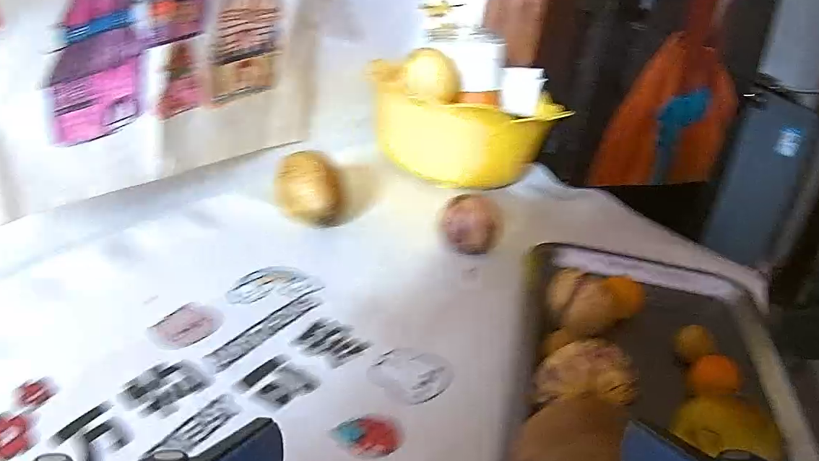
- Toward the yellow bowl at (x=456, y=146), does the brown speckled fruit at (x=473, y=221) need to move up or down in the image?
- Up.
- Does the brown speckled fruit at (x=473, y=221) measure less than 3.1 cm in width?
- Nope.
